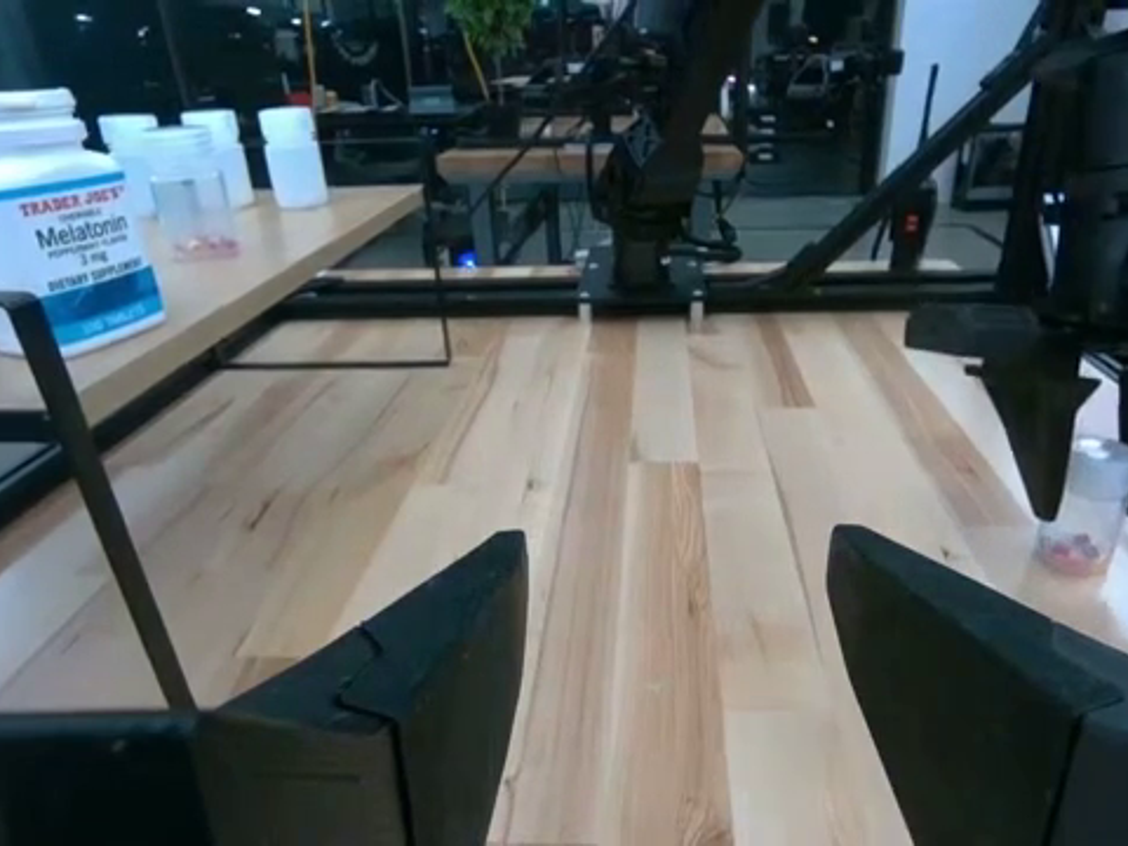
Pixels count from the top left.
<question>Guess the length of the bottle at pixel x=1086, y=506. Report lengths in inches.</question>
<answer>2.8 in.</answer>
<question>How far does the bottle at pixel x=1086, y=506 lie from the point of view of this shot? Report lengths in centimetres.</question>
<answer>35.8 cm.</answer>
